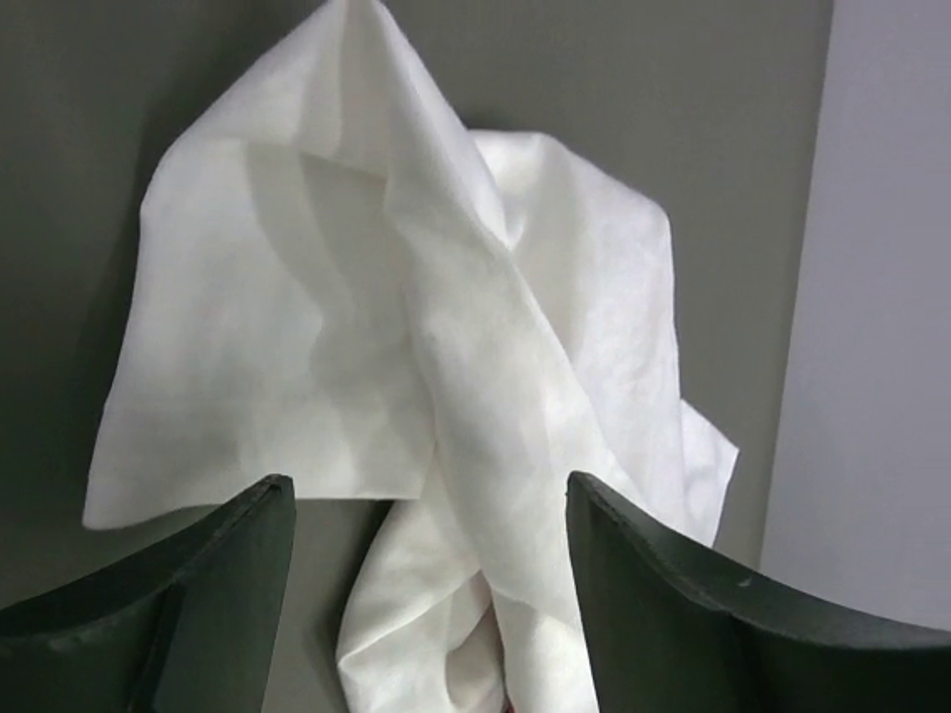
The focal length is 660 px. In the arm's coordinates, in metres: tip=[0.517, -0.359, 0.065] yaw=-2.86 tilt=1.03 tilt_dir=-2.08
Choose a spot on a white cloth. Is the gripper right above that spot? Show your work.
White cloth: pixel (298, 338)
Where the gripper would land: (343, 462)
Offset right in the picture ≈ -0.010 m
Offset up in the picture ≈ 0.032 m
Picture right, in the arm's axes = (cos(yaw), sin(yaw)) = (cos(-2.86), sin(-2.86)) = (-0.961, -0.278)
Picture up, in the arm's axes = (-sin(yaw), cos(yaw)) = (0.278, -0.961)
Move = offset right * picture right + offset up * picture up = -0.010 * (-0.961, -0.278) + 0.032 * (0.278, -0.961) = (0.019, -0.028) m
New position = tip + move = (0.517, -0.359) + (0.019, -0.028) = (0.536, -0.387) m
Length of the move = sqrt(0.019^2 + (-0.028)^2) = 0.034 m
Lined up (within 0.02 m)? 0.034 >= 0.02, so no
